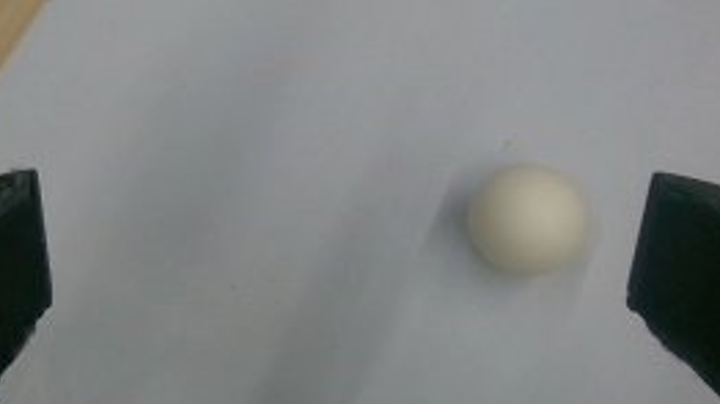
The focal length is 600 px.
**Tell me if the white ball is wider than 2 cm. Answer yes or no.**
yes

